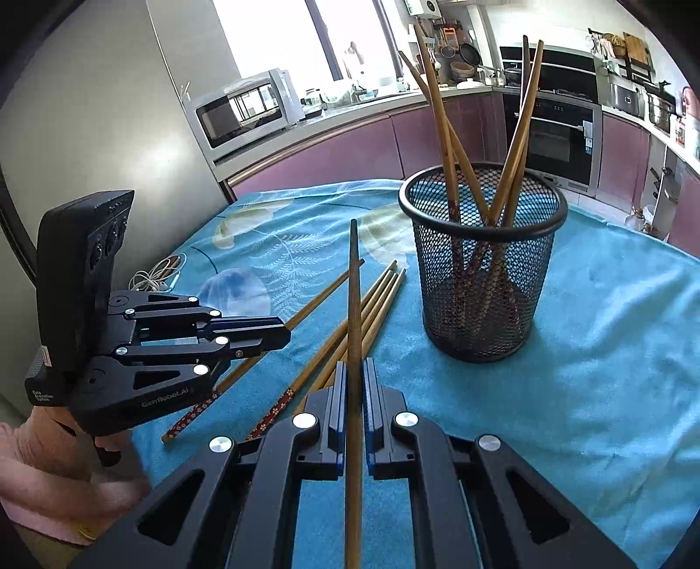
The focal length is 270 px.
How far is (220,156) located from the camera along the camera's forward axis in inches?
29.01

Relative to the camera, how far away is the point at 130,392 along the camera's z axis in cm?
8.4

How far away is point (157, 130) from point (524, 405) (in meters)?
0.703

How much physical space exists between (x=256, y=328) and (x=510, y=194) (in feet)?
0.564

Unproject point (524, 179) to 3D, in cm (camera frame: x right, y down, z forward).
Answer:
(10.1, -7.2, 12.1)

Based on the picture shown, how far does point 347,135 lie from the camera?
807 millimetres

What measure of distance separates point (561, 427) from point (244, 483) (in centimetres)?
15.6

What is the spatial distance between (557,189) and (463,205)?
0.061 meters

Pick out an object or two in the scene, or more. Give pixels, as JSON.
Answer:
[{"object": "white earphone cable", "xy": [153, 275]}, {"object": "blue flowered tablecloth", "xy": [613, 350]}, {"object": "dark chopstick", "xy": [353, 285]}]

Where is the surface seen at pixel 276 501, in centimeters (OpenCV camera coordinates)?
(-1.7, 4.6, 4.8)

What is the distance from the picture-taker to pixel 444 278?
127 millimetres

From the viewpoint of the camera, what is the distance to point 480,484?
5.4 centimetres

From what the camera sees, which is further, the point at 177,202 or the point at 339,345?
the point at 177,202

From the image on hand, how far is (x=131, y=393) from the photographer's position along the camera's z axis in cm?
8.4

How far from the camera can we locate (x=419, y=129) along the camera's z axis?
3.421ft

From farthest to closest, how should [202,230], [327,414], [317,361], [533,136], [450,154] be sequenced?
[533,136], [202,230], [317,361], [450,154], [327,414]

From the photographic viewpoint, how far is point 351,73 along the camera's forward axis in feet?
3.829

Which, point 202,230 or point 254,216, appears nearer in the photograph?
point 254,216
